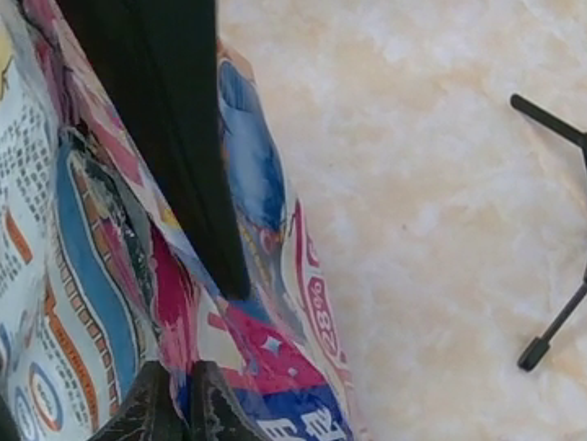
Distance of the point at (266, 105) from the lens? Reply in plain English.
From where the picture was taken, the point at (266, 105) is about 497 mm away.
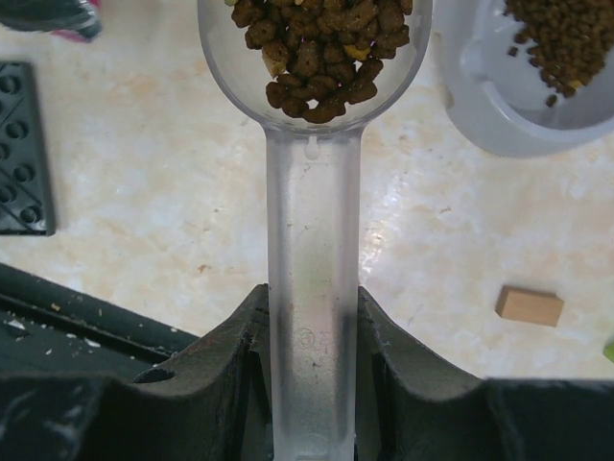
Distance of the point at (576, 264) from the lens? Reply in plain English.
From where the picture was taken, the point at (576, 264) is about 343 mm away.
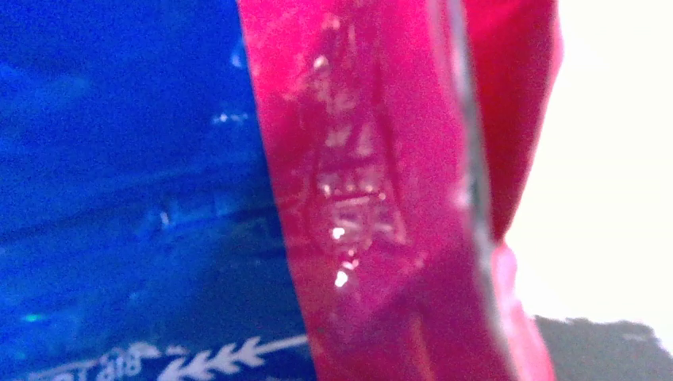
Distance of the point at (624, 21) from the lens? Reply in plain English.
From where the picture was taken, the point at (624, 21) is about 143 mm away.
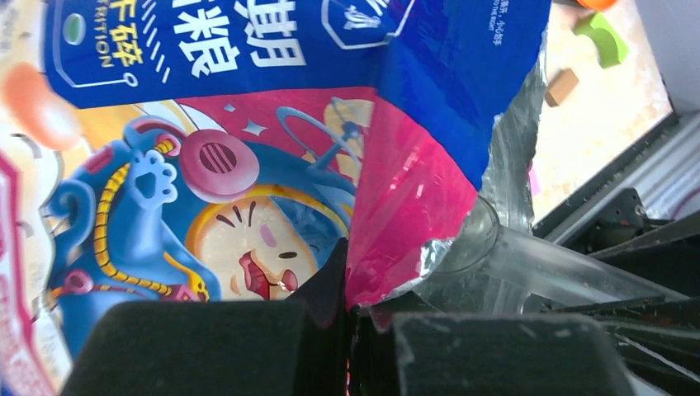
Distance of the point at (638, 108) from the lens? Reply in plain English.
From where the picture was taken, the point at (638, 108) is about 533 mm away.
